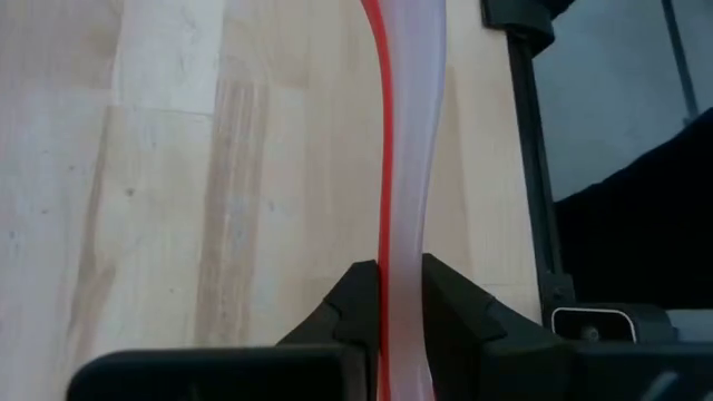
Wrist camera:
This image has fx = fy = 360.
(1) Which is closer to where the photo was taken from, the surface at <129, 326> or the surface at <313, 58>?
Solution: the surface at <129, 326>
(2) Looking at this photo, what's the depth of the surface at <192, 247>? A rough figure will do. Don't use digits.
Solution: seventeen centimetres
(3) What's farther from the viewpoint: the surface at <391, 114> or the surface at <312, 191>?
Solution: the surface at <312, 191>
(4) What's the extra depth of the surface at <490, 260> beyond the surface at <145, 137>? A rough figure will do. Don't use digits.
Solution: three centimetres
